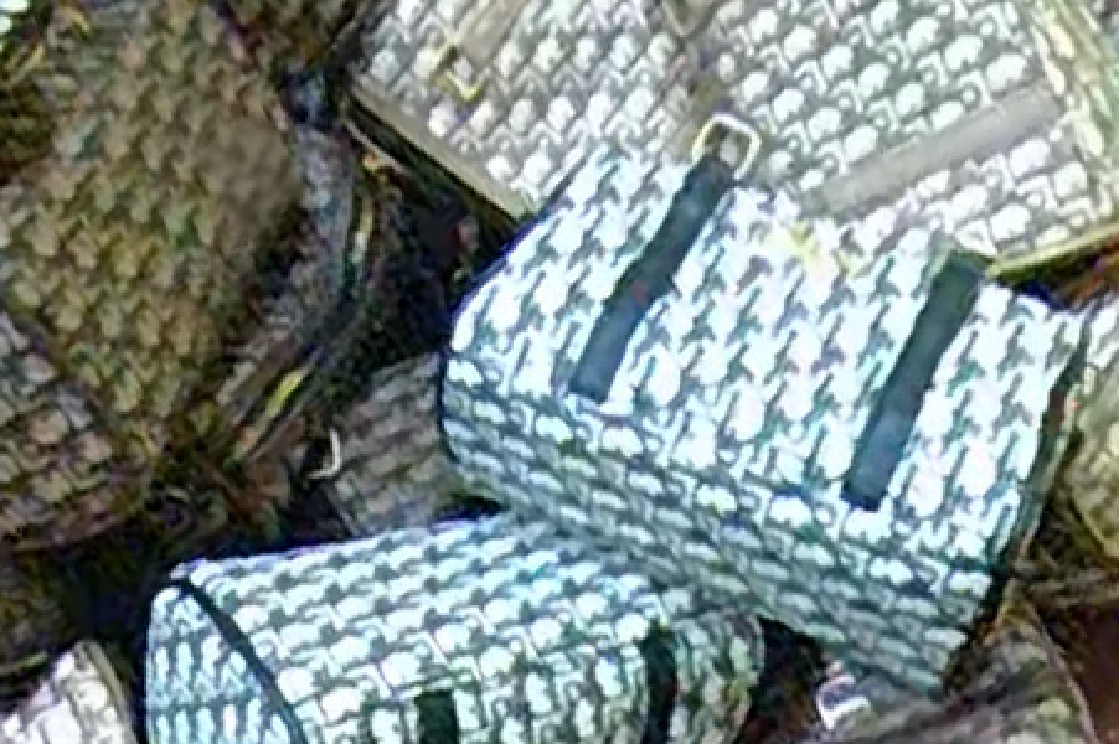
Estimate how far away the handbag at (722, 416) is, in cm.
67.6
